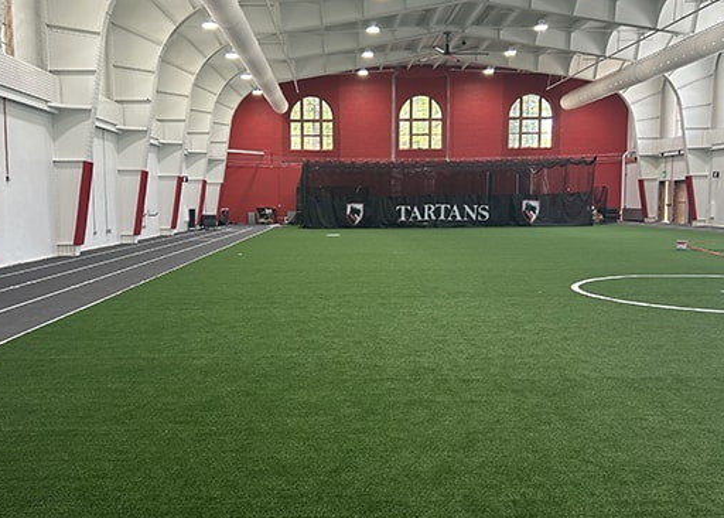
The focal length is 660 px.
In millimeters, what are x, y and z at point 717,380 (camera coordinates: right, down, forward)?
(2949, 1006, 5541)

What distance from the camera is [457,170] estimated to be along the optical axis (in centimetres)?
3516

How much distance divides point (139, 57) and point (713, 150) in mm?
28340

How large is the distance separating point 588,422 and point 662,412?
627 millimetres

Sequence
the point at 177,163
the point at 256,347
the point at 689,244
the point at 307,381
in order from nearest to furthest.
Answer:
the point at 307,381, the point at 256,347, the point at 689,244, the point at 177,163

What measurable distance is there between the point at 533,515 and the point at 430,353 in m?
3.41

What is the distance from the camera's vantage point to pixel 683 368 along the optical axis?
591cm

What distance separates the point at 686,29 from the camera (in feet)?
97.0

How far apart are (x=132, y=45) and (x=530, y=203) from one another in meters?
21.2

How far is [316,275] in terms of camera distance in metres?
13.6

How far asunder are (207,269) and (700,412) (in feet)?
38.9

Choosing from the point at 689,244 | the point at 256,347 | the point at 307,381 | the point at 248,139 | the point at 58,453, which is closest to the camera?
the point at 58,453

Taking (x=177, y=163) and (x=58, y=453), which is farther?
(x=177, y=163)

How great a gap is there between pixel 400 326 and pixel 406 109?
36307 mm

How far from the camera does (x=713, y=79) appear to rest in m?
34.8

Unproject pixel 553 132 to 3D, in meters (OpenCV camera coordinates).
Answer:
(12.38, -8.18, 43.23)

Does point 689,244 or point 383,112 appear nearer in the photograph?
point 689,244

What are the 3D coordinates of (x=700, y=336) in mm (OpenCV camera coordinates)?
(3666, 839, 7239)

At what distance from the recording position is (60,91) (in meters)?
18.3

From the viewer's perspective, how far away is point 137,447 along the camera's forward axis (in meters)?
4.05

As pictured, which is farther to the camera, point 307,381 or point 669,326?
point 669,326

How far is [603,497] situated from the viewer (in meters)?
3.39

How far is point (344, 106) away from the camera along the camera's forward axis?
42.2m
